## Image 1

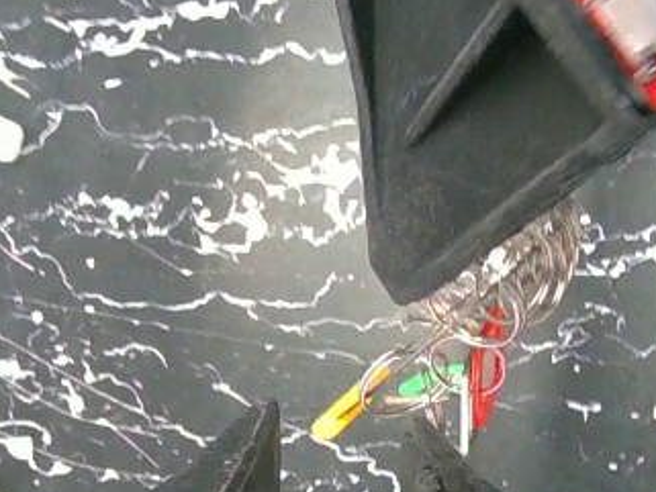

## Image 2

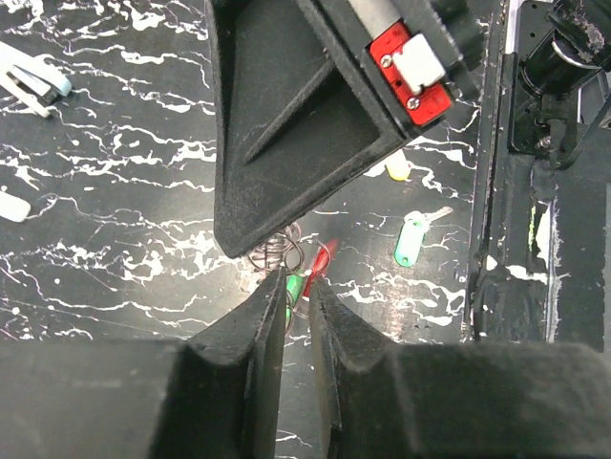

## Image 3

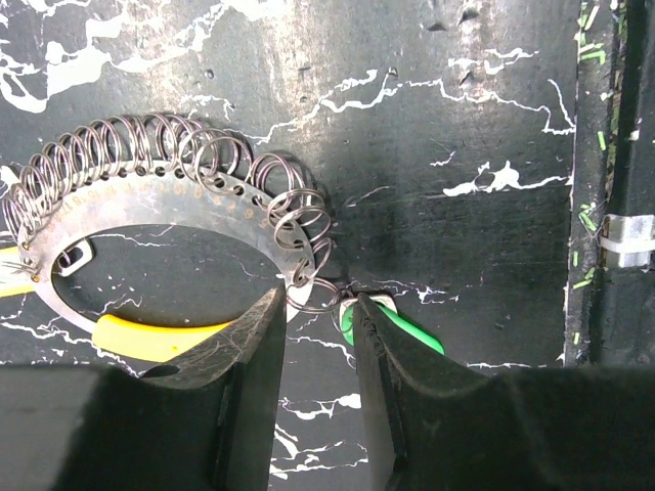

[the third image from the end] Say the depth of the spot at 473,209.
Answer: around 14 cm
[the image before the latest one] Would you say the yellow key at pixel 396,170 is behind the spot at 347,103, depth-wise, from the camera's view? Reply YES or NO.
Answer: YES
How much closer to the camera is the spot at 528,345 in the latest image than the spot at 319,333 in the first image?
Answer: 26 cm
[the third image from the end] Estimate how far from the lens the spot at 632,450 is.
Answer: around 37 cm
